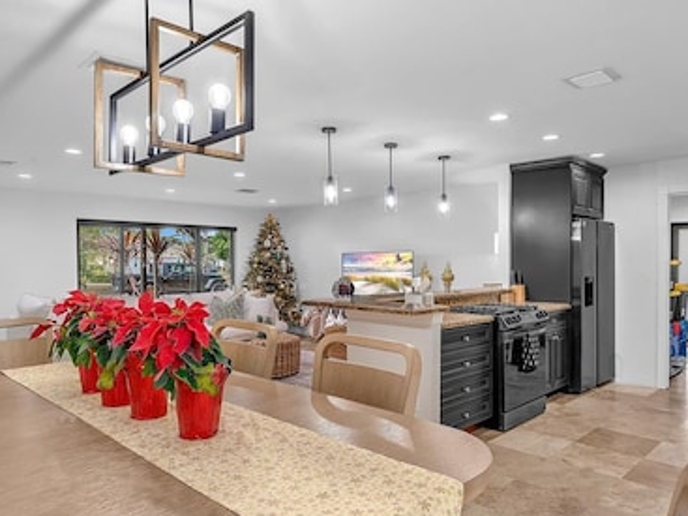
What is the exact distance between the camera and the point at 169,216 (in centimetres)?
871

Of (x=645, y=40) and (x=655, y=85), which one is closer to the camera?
(x=645, y=40)

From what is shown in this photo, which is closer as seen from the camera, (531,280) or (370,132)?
(370,132)

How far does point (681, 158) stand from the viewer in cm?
530

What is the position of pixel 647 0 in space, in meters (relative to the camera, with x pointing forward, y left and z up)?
(2.09, -1.17, 0.99)

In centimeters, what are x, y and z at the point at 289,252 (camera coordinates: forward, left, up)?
(992, 100, 11)

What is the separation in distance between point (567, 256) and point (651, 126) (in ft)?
5.19

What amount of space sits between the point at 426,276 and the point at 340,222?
15.5 ft

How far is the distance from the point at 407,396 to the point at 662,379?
499 cm

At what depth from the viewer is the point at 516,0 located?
2088 millimetres

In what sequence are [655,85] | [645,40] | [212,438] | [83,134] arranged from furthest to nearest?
[83,134], [655,85], [645,40], [212,438]

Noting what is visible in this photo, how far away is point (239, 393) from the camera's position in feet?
5.76

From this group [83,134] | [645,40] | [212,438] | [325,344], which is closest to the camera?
[212,438]

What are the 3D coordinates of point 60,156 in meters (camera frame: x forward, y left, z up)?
(4.98, 2.61, 0.93)

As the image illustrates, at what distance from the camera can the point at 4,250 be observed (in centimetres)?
698

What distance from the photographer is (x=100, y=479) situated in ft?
3.59

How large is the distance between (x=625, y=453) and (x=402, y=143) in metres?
2.78

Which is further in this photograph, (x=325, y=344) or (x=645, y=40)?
(x=645, y=40)

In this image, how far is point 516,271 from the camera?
18.7 ft

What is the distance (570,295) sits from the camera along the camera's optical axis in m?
5.26

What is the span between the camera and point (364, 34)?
2378 millimetres

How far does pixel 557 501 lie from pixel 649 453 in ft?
3.76

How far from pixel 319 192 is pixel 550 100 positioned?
4443mm
